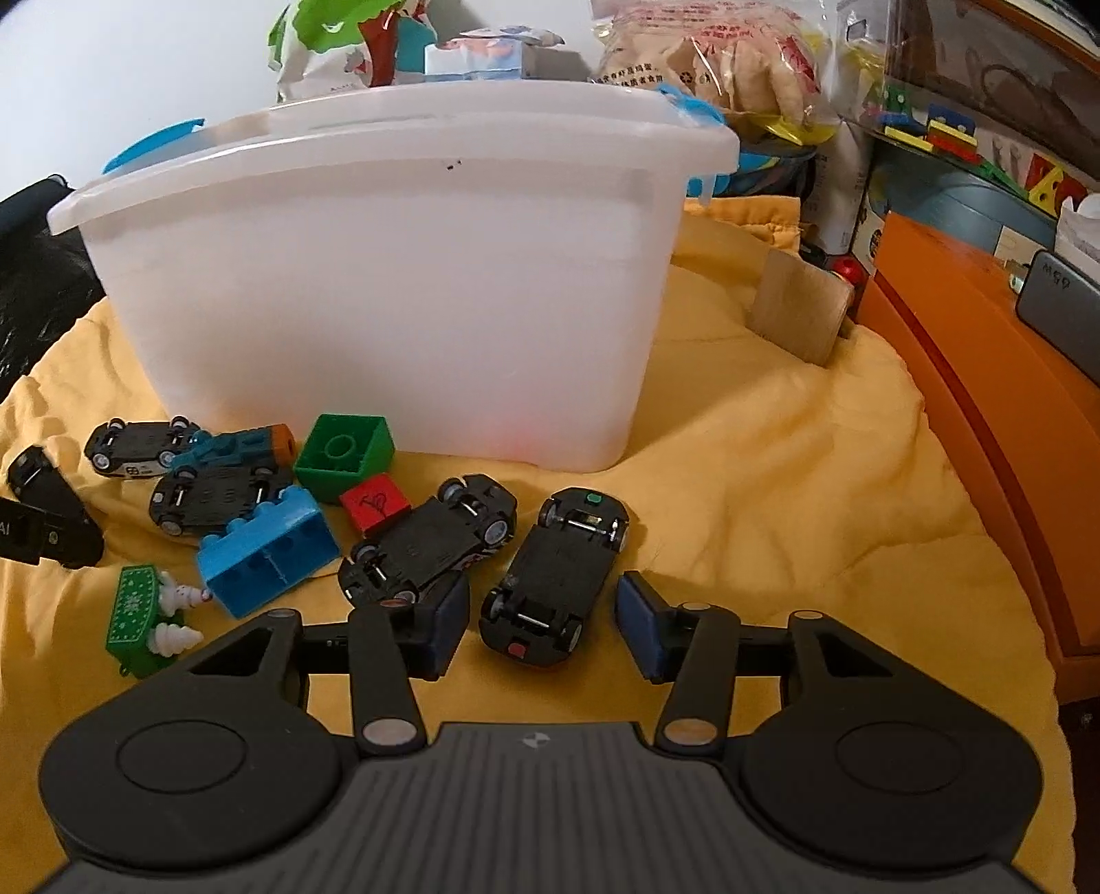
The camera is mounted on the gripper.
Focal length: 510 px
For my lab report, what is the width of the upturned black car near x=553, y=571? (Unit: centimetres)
Around 2.9cm across.
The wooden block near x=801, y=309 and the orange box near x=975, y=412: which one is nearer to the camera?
The orange box is in front.
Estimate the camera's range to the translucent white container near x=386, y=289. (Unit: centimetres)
I'd say 15.6cm.
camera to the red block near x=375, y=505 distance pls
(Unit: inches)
About 6.8in from the camera.
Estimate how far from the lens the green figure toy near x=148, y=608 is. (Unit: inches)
Approximately 5.1in.
